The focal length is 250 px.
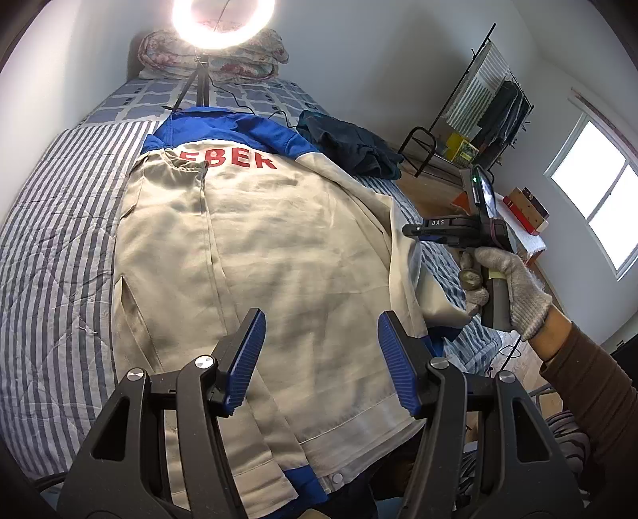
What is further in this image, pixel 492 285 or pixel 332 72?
pixel 332 72

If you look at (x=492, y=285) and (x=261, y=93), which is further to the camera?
(x=261, y=93)

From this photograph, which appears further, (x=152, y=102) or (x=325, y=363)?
(x=152, y=102)

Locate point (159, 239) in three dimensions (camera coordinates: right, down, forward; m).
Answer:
(-0.198, -0.016, 0.257)

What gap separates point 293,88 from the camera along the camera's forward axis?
1265mm

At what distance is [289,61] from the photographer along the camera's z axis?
52.65 inches

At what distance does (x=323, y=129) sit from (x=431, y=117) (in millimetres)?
2205

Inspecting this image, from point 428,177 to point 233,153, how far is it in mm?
2169

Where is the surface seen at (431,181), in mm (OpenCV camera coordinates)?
(1070, -682, 2112)

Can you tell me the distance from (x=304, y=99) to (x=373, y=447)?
142.6cm

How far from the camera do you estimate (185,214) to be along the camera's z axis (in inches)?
12.12

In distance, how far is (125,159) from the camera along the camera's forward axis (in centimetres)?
34.2

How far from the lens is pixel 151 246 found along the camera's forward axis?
244 mm

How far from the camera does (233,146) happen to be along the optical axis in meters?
0.475

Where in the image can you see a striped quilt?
(52, 248)

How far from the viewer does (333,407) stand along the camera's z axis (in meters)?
0.232

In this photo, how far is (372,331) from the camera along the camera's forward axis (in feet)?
1.085

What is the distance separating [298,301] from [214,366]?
23.7cm
